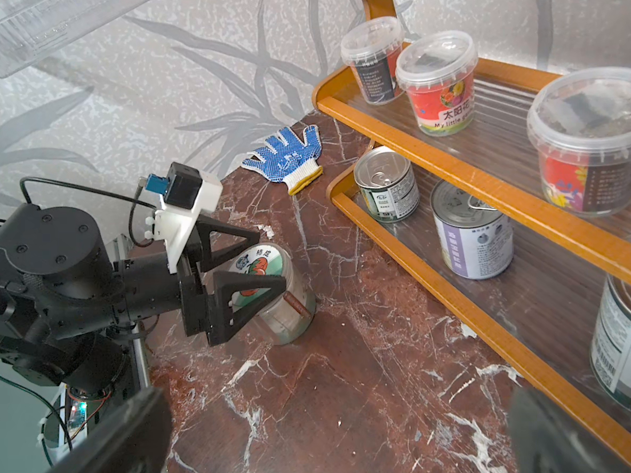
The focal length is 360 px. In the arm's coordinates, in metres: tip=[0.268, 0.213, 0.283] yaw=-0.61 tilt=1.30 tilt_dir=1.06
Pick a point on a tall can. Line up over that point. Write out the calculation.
Tall can: pixel (283, 318)
Going straight down, the gripper lands: below the image
Error right in the image ≈ -0.157 m
Error up in the image ≈ 0.177 m
Image right, in the arm's axes = (cos(yaw), sin(yaw)) = (cos(-0.61), sin(-0.61)) = (0.820, -0.573)
Image up, in the arm's axes = (-sin(yaw), cos(yaw)) = (0.573, 0.820)
Move = error right · image right + error up · image up = -0.157 · (0.820, -0.573) + 0.177 · (0.573, 0.820) = (-0.027, 0.235) m
Target = tip + move = (0.268, 0.213) + (-0.027, 0.235) = (0.241, 0.448) m
Length of the move = √((-0.027)² + 0.235²) = 0.237 m
Already lined up (within 0.02 m)? 0.237 ≥ 0.02, so no
